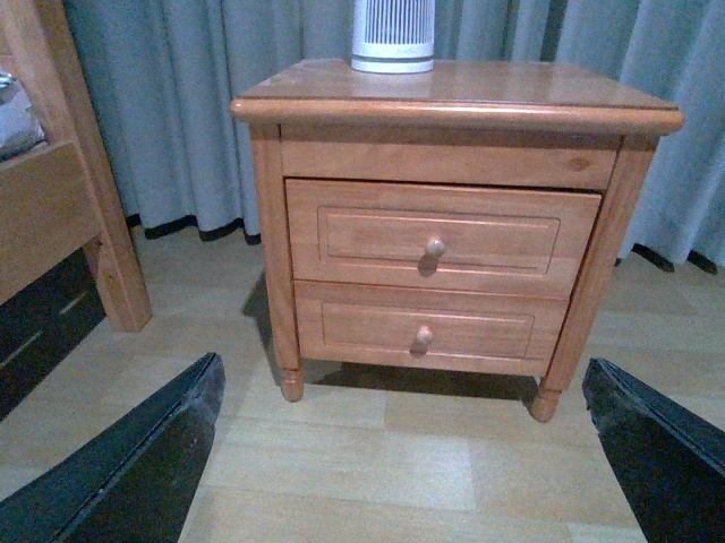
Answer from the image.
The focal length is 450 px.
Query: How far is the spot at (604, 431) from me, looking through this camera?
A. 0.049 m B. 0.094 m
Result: B
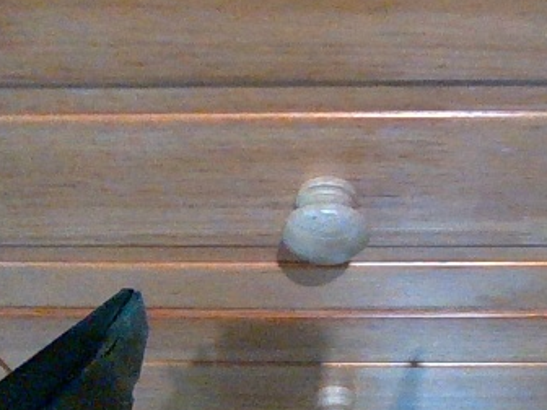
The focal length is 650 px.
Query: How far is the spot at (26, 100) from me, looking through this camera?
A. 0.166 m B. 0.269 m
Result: A
